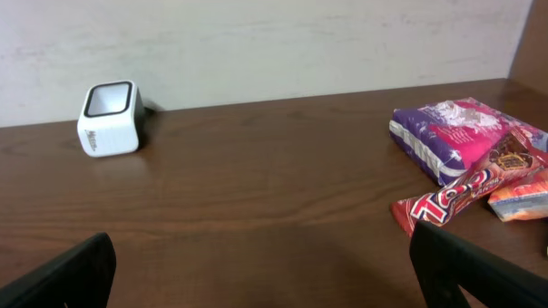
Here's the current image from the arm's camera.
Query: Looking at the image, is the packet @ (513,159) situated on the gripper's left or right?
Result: Right
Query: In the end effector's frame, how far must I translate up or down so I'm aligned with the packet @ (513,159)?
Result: 6.5 centimetres down
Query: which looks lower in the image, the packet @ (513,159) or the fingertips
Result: The fingertips
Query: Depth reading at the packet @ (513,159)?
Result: 29.7 centimetres
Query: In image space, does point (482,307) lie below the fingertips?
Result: Yes
